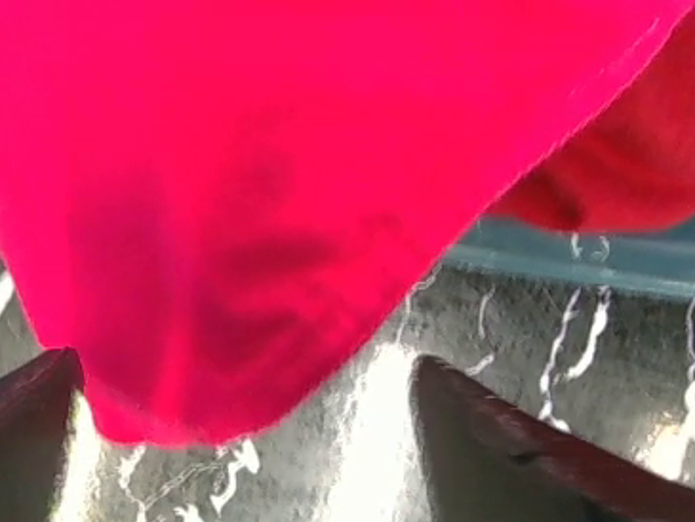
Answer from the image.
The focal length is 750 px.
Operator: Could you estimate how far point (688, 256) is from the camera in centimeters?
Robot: 18.5cm
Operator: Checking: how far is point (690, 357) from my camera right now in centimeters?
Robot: 26.7cm
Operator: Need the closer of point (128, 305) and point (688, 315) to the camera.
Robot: point (128, 305)
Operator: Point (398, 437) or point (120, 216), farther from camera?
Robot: point (398, 437)
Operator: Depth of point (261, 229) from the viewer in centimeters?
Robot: 12.7cm
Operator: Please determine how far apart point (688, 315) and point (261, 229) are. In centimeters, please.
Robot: 19.2cm
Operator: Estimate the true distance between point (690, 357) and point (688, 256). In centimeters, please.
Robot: 9.6cm
